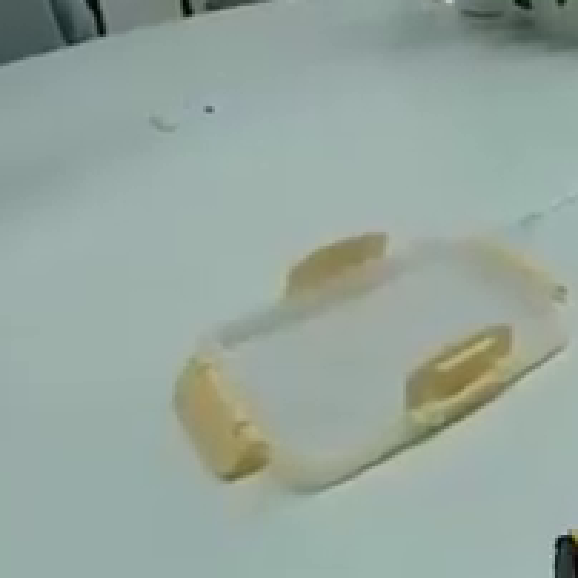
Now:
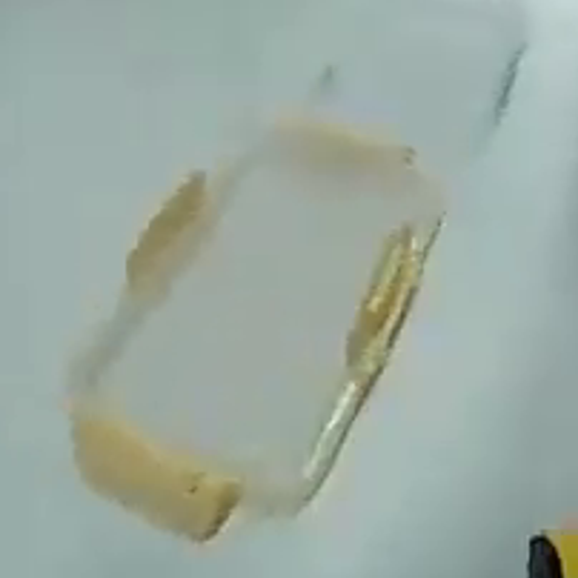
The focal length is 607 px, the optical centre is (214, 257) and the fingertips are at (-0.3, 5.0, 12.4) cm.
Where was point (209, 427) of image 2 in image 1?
[278, 404]
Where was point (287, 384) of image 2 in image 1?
[357, 404]
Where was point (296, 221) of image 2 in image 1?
[440, 304]
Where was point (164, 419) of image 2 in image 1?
[253, 384]
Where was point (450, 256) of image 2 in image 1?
[550, 380]
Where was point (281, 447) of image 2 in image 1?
[323, 443]
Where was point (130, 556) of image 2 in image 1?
[168, 472]
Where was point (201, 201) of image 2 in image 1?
[373, 256]
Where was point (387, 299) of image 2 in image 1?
[460, 370]
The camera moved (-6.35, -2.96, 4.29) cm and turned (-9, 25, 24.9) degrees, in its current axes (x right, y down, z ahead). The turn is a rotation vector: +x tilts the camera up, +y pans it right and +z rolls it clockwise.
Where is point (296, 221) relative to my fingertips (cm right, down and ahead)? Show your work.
Match in image 1: (440, 304)
Lens distortion: too large to triangulate
Depth ≈ 27.9 cm
Right of the camera = (x - centre x) · depth / focal length = (296 - 214) · 27.9 / 607 = 3.8 cm
Down from the camera = (y - centre y) · depth / focal length = (221 - 257) · 27.9 / 607 = -1.7 cm
Offset = (right, down, depth) - fingertips = (3.8, -1.7, 27.9) - (-0.3, 5.0, 12.4) = (4.1, -6.7, 15.5) cm
Between the fingers? no
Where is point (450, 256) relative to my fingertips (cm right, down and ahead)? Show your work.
Match in image 1: (550, 380)
Lens distortion: too large to triangulate
Depth ≈ 24.8 cm
Right of the camera ≈ 10.2 cm
Down from the camera ≈ -0.1 cm
Offset = (right, down, depth) - fingertips = (10.2, -0.1, 24.8) - (-0.3, 5.0, 12.4) = (10.5, -5.1, 12.4) cm
Between the fingers? no
